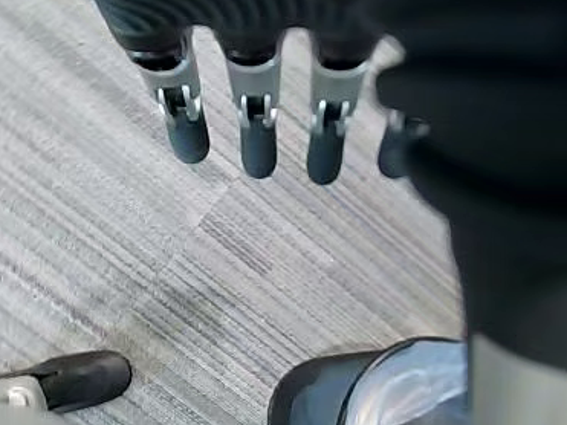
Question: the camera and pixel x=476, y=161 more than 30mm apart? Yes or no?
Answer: yes

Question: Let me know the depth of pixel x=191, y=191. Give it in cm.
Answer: The depth is 61.2cm.

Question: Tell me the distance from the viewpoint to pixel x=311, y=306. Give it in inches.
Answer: Pixel x=311, y=306 sits about 24.3in away.

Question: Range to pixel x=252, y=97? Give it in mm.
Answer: Pixel x=252, y=97 sits about 164mm away.

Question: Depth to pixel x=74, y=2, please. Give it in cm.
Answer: That's 62.8cm.

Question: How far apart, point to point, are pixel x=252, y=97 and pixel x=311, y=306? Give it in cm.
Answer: My estimate is 48.3cm.

